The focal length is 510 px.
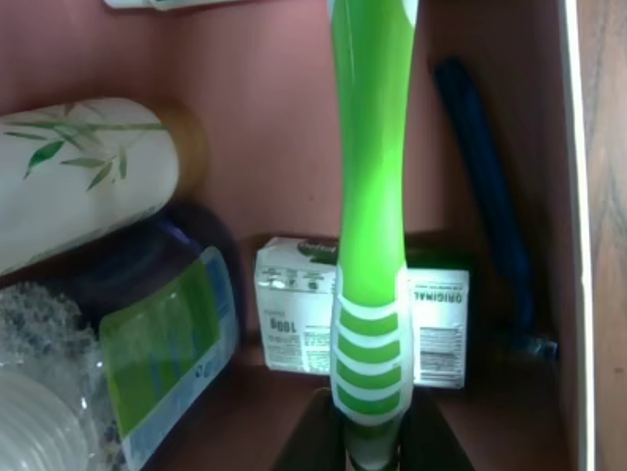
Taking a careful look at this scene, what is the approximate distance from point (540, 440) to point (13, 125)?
0.640 ft

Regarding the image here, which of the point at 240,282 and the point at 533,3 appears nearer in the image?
the point at 533,3

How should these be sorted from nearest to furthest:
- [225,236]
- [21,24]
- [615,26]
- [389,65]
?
[389,65]
[615,26]
[21,24]
[225,236]

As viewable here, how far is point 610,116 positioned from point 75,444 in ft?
0.662

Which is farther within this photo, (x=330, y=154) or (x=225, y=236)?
(x=225, y=236)

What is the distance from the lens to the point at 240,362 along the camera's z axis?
0.262m

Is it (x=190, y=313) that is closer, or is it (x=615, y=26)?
(x=615, y=26)

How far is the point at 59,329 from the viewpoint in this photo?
0.155 metres

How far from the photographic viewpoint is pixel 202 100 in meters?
0.222

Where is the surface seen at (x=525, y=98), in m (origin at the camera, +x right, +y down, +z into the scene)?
(0.077, -0.049, 0.179)

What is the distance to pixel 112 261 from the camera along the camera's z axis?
18.2 centimetres

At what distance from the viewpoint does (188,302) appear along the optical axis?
200 mm

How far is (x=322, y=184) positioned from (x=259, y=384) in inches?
4.02

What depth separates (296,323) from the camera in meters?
0.210

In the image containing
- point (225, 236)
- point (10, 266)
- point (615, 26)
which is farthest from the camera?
point (225, 236)

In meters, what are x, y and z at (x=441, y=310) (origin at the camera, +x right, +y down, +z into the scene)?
(0.048, 0.028, 0.189)

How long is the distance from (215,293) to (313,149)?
0.236 ft

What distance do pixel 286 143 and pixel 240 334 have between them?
0.096 meters

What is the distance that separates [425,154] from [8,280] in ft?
0.485

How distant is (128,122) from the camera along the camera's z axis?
0.185 m

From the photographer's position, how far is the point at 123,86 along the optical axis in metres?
0.232

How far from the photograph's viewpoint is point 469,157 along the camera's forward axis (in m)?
0.186

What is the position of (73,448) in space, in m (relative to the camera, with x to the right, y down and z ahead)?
(-0.067, 0.060, 0.150)
